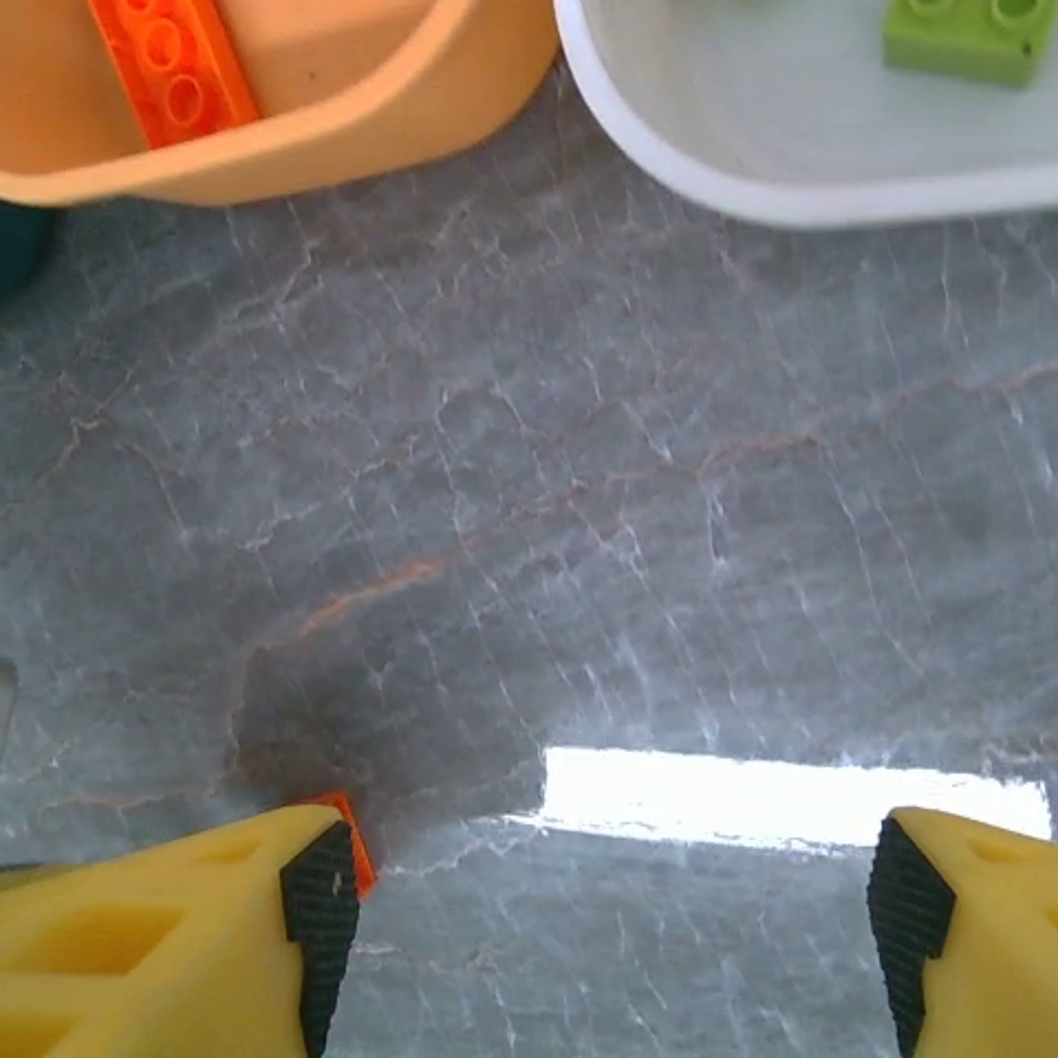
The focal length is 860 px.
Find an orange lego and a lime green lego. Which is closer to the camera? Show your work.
Orange lego: at (170, 49), depth ≈ 23.4 cm
Lime green lego: at (964, 38), depth ≈ 16.8 cm
Comparison: 16.8 < 23.4
Closer: lime green lego
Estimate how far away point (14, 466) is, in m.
0.290
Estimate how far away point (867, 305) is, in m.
0.202
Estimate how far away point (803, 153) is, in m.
0.198
